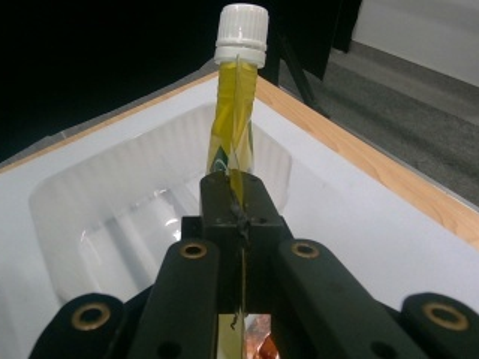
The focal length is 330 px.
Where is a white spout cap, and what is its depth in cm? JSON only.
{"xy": [243, 26], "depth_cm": 10.9}
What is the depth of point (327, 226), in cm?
35.9
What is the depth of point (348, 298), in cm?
5.5
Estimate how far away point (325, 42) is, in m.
1.322
